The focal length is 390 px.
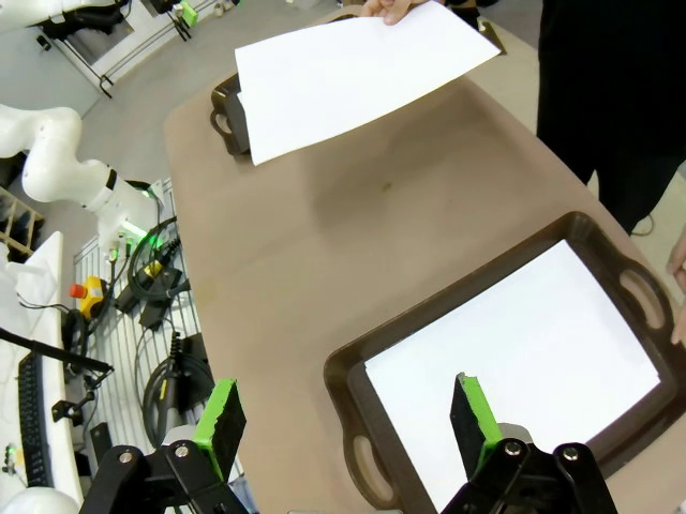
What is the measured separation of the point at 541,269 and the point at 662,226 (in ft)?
4.230

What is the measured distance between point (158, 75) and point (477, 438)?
4098 millimetres

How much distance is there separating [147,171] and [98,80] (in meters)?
2.367

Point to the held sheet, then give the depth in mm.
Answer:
(354,70), 442 mm

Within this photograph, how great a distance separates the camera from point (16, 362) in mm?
829

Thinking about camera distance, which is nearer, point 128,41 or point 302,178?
point 302,178

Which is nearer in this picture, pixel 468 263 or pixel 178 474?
pixel 178 474

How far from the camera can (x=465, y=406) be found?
11.7cm

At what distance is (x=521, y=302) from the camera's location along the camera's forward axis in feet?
1.414

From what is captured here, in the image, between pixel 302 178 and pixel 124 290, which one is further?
pixel 124 290

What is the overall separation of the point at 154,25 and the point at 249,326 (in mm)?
4374

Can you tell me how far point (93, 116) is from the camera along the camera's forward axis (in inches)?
135.15

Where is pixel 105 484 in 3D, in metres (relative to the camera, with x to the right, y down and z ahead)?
(-0.059, 0.053, 0.072)

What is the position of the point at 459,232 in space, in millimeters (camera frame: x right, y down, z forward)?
(153, -47, 502)

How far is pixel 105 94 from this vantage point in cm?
359.0

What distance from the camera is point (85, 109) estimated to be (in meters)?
3.584

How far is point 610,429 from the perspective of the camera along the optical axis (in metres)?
0.332

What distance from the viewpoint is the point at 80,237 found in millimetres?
2427
